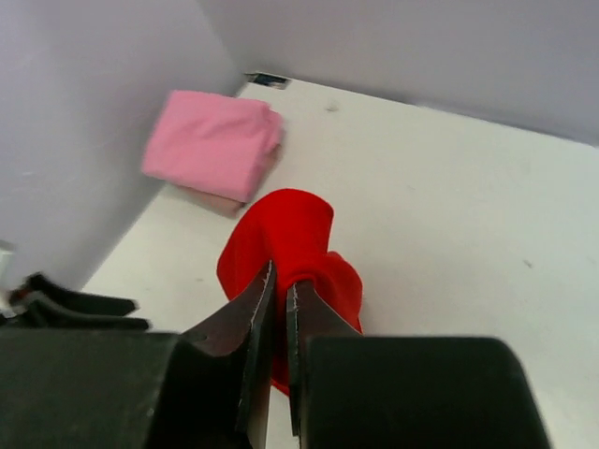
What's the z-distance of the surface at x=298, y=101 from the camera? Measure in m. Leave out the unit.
0.812

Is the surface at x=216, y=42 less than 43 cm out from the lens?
No.

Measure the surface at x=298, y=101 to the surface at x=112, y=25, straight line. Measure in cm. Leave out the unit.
38.4

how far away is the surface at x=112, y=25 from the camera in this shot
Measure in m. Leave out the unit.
0.679

